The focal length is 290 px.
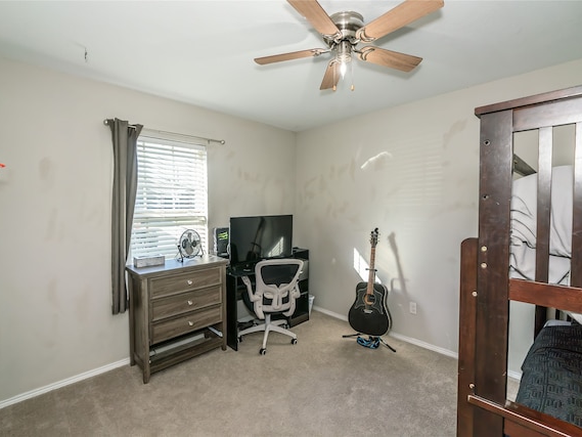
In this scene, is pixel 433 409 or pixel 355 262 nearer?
pixel 433 409

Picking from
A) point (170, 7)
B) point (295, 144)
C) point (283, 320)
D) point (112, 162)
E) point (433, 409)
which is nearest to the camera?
point (170, 7)

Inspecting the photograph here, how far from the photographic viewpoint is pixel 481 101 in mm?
2500

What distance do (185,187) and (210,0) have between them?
187 centimetres

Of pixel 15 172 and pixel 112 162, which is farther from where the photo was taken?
pixel 112 162

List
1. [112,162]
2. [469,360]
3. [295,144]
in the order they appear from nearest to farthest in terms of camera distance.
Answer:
[469,360]
[112,162]
[295,144]

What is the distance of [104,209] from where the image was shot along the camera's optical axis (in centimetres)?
246

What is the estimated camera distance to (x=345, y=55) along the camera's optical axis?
5.10 feet

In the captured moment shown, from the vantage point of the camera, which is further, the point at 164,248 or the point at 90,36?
the point at 164,248

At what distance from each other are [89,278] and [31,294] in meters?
0.37

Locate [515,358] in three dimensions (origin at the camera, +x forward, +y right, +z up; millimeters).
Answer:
(2408, 1862, -1166)

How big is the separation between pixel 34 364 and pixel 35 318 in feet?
1.13

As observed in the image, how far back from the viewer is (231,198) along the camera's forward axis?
3408mm

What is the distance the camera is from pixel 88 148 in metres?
2.37

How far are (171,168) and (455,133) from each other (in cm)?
274

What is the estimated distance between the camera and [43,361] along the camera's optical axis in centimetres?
220

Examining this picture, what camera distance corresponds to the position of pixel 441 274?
2782mm

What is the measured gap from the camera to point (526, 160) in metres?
2.31

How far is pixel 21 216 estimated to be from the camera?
2.10m

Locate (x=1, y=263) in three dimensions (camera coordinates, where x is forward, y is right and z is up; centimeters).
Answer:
(203, -205, -32)

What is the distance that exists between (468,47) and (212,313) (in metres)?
2.91

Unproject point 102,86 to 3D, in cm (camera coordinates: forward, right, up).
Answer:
(242, -159, 111)

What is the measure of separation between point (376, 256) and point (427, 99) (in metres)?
1.67
